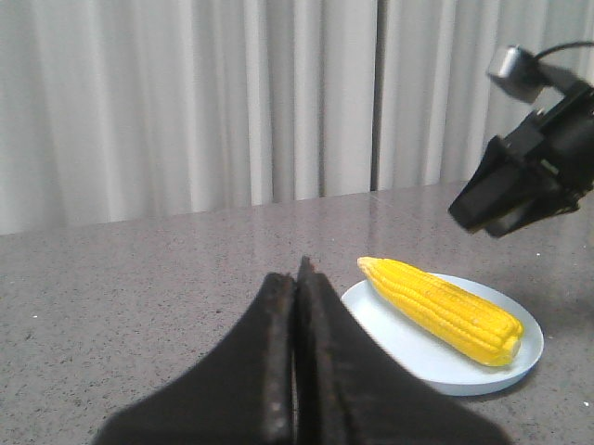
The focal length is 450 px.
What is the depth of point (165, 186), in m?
0.786
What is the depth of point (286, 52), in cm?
78.9
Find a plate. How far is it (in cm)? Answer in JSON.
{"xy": [430, 359], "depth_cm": 39.9}
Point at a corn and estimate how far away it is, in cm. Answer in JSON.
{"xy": [485, 333], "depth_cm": 37.5}
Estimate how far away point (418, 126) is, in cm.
91.8
